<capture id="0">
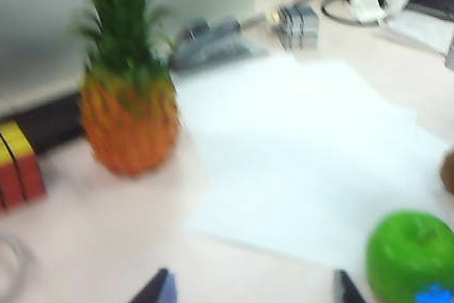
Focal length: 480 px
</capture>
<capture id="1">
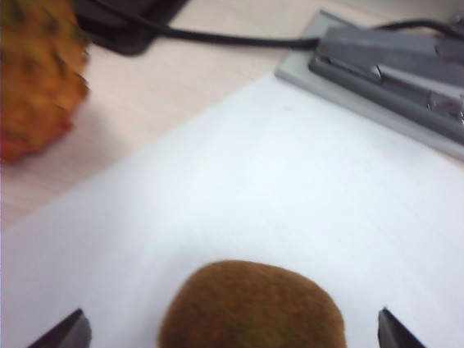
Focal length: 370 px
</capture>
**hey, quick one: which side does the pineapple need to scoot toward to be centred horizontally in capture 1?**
Right

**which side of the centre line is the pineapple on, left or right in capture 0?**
Left

